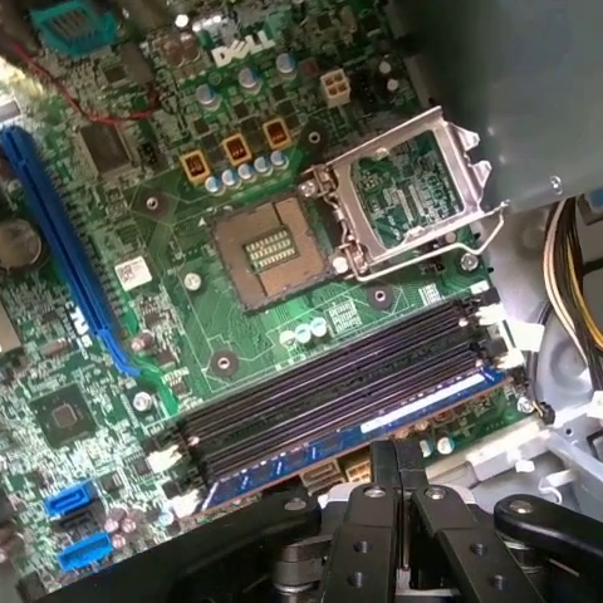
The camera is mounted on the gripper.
The breadth of the open processor socket is about 0.04 m.
Taking depth into account, the green motherboard @ (141, 364) and the open processor socket @ (266, 245) are 0.08 m apart.
Judging by eye, the ram is 0.21 m from the camera.
